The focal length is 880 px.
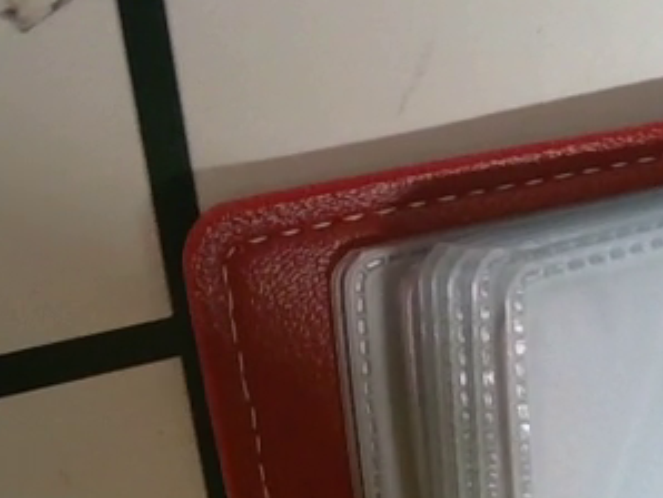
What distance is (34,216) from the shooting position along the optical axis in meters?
0.073

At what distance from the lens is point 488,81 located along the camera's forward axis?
3.28 inches

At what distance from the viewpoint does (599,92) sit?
0.087m

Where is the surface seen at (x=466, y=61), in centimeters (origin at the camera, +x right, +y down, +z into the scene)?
(1.2, -1.7, 8.2)

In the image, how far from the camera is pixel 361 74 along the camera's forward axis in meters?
0.079

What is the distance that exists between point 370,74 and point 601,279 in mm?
27

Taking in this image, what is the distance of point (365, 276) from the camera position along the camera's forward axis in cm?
7.8

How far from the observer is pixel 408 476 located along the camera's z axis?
8.4cm

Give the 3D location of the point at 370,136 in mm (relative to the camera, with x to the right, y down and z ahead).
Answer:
(4, -10, 81)

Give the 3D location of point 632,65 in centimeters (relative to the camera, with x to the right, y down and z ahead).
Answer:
(3.0, -1.8, 8.8)

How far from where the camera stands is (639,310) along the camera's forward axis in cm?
8.0

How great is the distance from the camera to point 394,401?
0.267 ft

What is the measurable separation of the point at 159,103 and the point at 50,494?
0.037m

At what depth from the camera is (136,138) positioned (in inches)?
2.92

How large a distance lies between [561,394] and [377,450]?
18 mm
